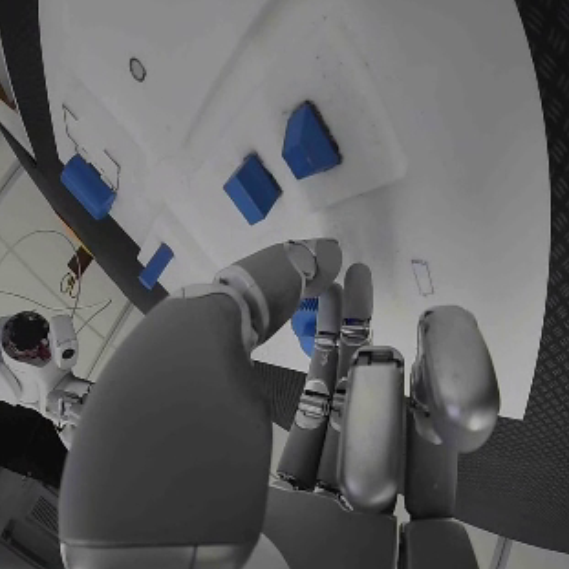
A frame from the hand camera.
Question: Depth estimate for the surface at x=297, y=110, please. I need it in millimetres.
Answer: 87 millimetres

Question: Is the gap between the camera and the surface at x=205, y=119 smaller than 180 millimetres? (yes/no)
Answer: Yes

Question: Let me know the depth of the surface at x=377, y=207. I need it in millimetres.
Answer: 107 millimetres

